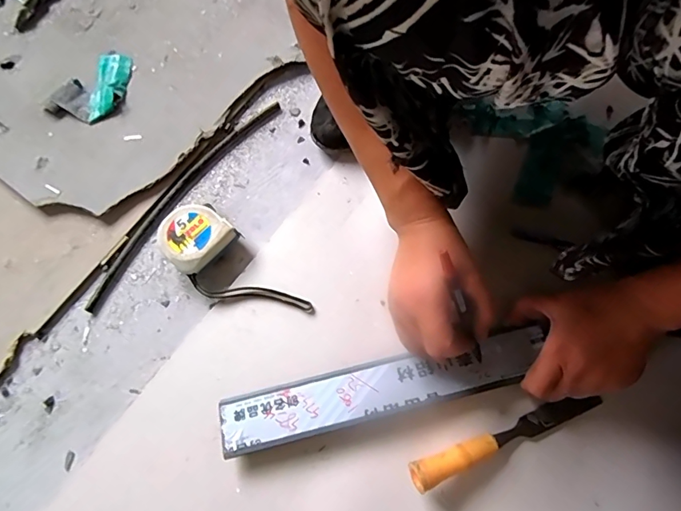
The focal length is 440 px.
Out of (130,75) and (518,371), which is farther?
(130,75)

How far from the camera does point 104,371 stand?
17.96 inches

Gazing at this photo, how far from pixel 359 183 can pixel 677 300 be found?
321 mm

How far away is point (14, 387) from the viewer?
458mm

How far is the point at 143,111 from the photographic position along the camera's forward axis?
55.6 centimetres

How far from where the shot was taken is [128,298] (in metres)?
0.48

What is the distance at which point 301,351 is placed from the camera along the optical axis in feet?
1.43

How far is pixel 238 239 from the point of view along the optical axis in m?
0.49

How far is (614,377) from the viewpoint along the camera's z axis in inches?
14.31

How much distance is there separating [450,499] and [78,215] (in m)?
0.48

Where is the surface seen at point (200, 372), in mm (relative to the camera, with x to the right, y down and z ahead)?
(-136, 116, 442)

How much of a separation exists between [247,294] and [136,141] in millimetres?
234

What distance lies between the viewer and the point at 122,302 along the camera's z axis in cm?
48.3

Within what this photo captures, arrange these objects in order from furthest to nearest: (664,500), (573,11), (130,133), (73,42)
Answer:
(73,42)
(130,133)
(664,500)
(573,11)

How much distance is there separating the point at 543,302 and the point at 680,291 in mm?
105

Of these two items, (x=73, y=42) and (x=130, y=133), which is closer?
(x=130, y=133)

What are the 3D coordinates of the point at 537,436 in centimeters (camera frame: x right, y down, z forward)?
(18.2, 16.7, 39.1)

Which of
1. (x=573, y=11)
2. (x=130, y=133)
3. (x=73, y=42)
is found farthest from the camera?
(x=73, y=42)

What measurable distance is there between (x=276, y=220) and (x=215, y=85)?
19.3 cm

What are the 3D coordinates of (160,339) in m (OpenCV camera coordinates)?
(-0.181, 0.086, 0.463)

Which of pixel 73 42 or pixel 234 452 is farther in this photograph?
pixel 73 42

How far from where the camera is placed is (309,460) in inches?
16.01

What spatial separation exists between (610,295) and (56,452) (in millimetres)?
525
